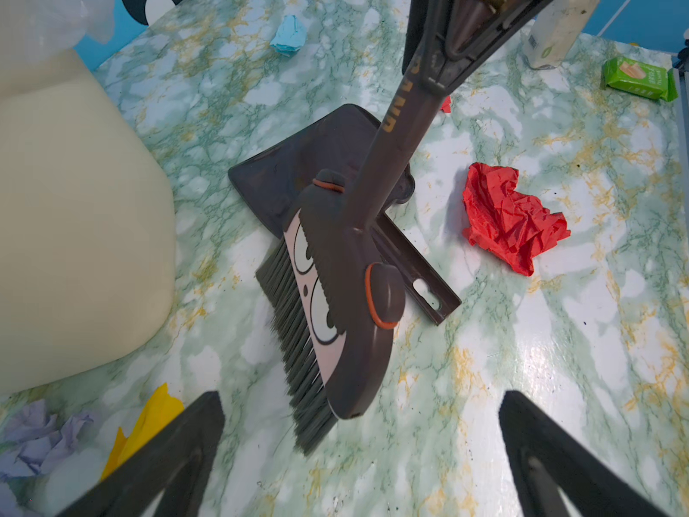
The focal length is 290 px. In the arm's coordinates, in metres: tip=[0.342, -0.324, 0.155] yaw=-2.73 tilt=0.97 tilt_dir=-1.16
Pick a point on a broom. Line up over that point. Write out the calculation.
Broom: pixel (344, 287)
Spot straight below the gripper: (357, 408)
Error right in the image ≈ -0.006 m
Error up in the image ≈ 0.052 m
Image right, in the arm's axes = (cos(yaw), sin(yaw)) = (cos(-2.73), sin(-2.73)) = (-0.916, -0.400)
Image up, in the arm's axes = (-sin(yaw), cos(yaw)) = (0.400, -0.916)
Move = error right × image right + error up × image up = -0.006 × (-0.916, -0.400) + 0.052 × (0.400, -0.916) = (0.026, -0.045) m
Goal = tip + move = (0.342, -0.324) + (0.026, -0.045) = (0.368, -0.369) m
Length of the move = √(0.026² + (-0.045)²) = 0.052 m
Lined up to begin with (within 0.02 m)? 0.052 ≥ 0.02, so no
